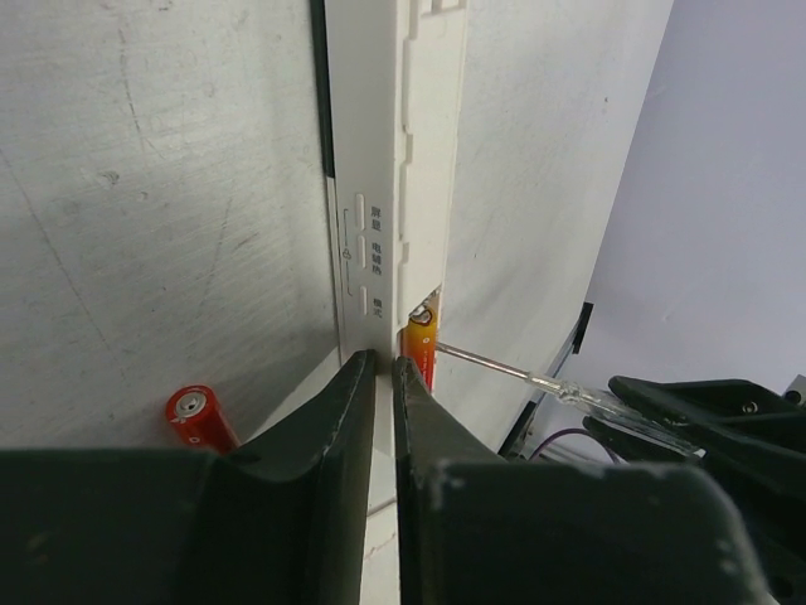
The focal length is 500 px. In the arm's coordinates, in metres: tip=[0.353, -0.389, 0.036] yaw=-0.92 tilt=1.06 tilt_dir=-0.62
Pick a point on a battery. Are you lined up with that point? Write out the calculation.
Battery: at (194, 415)
Spot straight below the gripper: (341, 347)
Error right in the picture ≈ -0.054 m
Error up in the picture ≈ 0.023 m (as if seen from straight overhead; perspective puts the point's pixel below the landing spot)
Picture right, in the arm's axes = (cos(yaw), sin(yaw)) = (cos(-0.92), sin(-0.92)) = (0.606, -0.796)
Picture up, in the arm's axes = (-sin(yaw), cos(yaw)) = (0.796, 0.606)
Move = error right × picture right + error up × picture up = -0.054 × (0.606, -0.796) + 0.023 × (0.796, 0.606) = (-0.014, 0.057) m
New position = tip + move = (0.353, -0.389) + (-0.014, 0.057) = (0.339, -0.332) m
Length of the move = √((-0.014)² + 0.057²) = 0.059 m
Lined up (within 0.02 m)? 0.059 ≥ 0.02, so no
